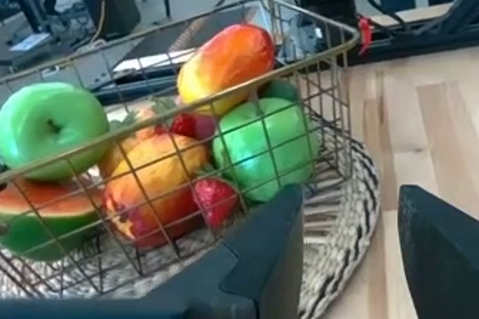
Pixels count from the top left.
Query: Which sits closer to the frame's right border: the red-and-yellow fruit near (168, 190) or the apple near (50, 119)?
Result: the red-and-yellow fruit
Query: In a top-to-bottom list of what's in the photo, would the apple be placed ahead of the red-and-yellow fruit near (168, 190)?
Result: yes
Query: To open up the sideways distance to the apple, should the arm shift left or right as seen by the wrist camera?
Result: right
Query: If you pan a magnifier upward starting at the photo's bottom edge, which of the red-and-yellow fruit near (168, 190) or the apple does it pass over first?
Result: the red-and-yellow fruit
